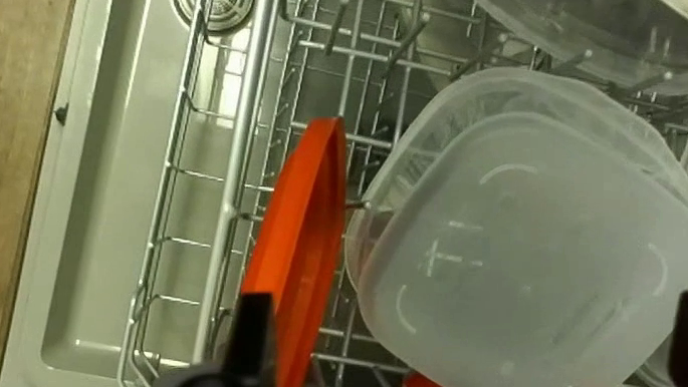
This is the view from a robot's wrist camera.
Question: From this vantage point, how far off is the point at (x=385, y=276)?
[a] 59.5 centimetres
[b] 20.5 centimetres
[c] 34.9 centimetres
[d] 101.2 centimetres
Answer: c

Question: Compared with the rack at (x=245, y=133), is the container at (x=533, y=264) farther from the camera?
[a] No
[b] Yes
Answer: b

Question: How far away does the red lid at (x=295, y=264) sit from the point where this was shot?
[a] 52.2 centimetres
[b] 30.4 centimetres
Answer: b

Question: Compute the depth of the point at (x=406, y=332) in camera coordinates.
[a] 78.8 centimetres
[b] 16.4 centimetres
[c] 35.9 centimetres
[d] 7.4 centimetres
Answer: c

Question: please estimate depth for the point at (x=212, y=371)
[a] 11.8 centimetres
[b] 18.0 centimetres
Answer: a

